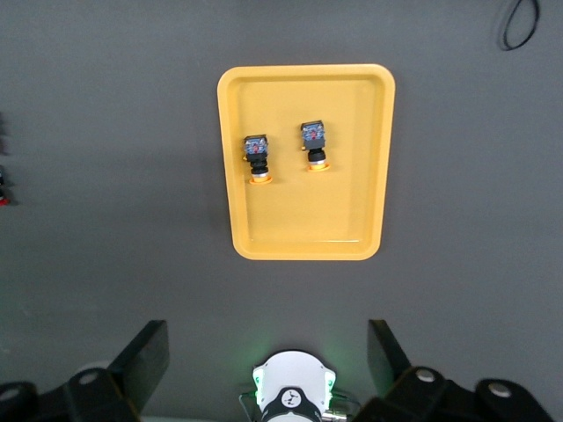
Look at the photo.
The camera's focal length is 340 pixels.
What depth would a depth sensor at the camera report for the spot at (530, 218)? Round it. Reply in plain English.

The spot at (530, 218) sits about 60 cm away.

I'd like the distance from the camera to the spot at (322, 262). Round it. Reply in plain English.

Roughly 66 cm from the viewpoint.

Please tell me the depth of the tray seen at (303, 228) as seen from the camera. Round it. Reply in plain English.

Looks like 63 cm.

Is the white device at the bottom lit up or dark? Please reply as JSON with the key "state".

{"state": "lit up"}

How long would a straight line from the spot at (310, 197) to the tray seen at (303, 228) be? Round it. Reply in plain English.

Close to 6 cm.

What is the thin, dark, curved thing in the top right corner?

It looks like a loop of black cable or cord.

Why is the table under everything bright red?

It isn't red; it's grey.

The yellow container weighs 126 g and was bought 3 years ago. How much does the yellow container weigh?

126 g

